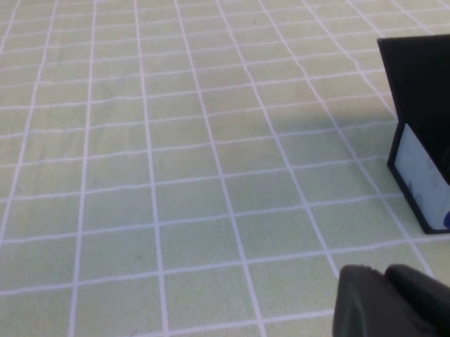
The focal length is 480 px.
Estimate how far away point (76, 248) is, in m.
0.321
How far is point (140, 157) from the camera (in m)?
0.388
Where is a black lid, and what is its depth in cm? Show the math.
Pixel: (416, 62)
Edges: (414, 37), (418, 121)
Size in pixels = √((418 - 414)² + (121 - 37)²) = 84 px
Actual size ≈ 5.4 cm
Distance = focal length × actual size / size in pixels = 480 × 5.4 / 84 = 30.9 cm
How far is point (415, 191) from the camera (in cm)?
32.0
